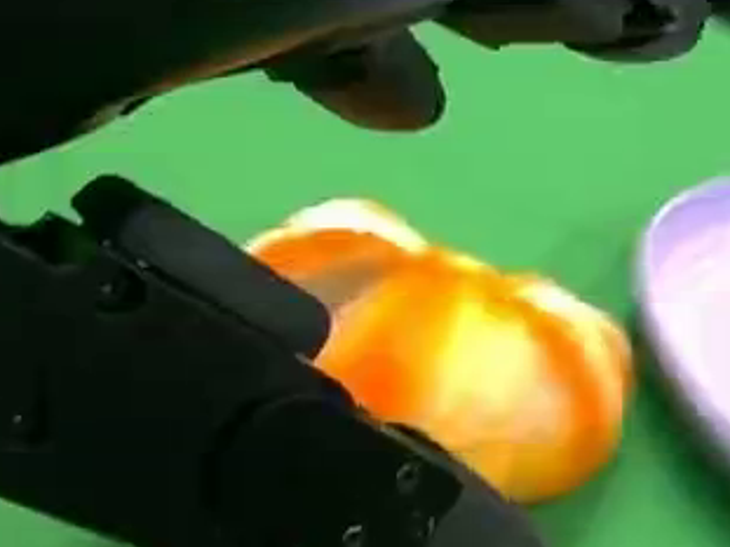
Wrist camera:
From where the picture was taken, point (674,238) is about 31.1 cm away.
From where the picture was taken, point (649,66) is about 48.4 cm away.
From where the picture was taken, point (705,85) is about 47.7 cm away.
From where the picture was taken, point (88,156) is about 32.4 cm away.
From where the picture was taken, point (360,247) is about 22.8 cm away.
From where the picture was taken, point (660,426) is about 25.7 cm away.
